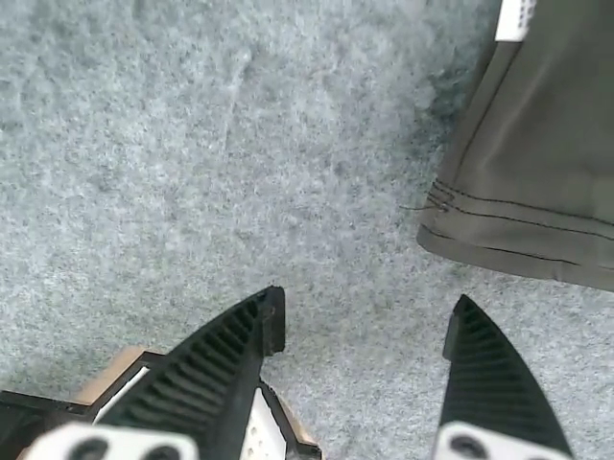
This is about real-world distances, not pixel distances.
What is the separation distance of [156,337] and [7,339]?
0.268 feet

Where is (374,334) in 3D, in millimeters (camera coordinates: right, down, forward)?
(30, 54, 224)

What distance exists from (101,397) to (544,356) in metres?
0.247

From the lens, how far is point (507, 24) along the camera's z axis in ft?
0.417

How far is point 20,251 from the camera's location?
0.677 ft

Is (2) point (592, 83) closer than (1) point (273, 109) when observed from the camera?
Yes

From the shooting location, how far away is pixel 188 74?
16.9 centimetres

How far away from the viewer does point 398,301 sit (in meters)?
0.214

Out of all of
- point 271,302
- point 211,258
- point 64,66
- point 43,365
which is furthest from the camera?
point 43,365

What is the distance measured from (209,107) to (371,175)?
0.072 m

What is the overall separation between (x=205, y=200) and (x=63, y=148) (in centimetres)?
6.2

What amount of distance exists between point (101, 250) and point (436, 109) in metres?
0.163

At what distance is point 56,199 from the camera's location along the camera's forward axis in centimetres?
19.4

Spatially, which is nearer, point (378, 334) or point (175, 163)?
point (175, 163)

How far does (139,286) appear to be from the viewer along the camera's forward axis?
21.4 centimetres

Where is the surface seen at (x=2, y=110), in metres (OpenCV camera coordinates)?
(-0.129, -0.049, 0.176)

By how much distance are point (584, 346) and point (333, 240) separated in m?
0.144

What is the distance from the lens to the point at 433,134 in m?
0.177

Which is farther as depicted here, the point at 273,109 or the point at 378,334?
the point at 378,334

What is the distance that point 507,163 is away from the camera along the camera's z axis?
0.157 m

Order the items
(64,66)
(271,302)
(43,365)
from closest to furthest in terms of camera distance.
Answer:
(271,302) < (64,66) < (43,365)

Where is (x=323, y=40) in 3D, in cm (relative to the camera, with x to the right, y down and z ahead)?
(0.3, -7.1, 16.2)

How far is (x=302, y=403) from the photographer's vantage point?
9.68 inches
